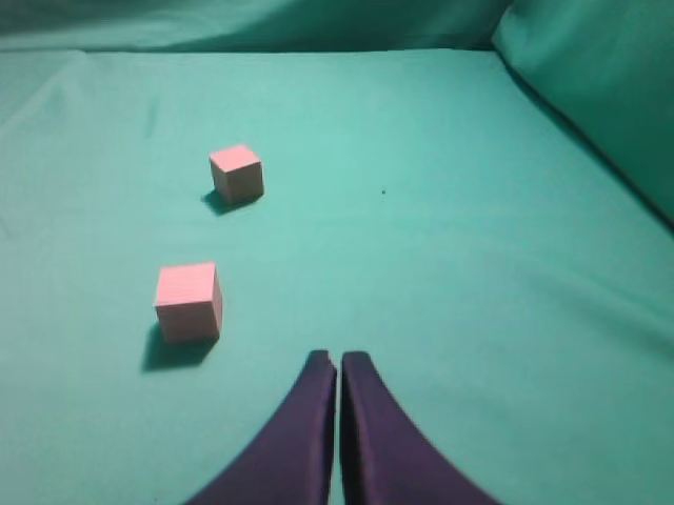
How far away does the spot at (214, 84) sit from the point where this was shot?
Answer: 58.5 cm.
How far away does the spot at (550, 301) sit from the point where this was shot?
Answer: 30.7 cm.
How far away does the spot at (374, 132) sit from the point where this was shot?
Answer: 48.3 cm.
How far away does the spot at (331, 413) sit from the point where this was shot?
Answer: 8.6 cm.
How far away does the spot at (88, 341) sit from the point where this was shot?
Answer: 29.2 cm.
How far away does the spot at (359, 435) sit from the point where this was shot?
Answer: 7.9 cm.
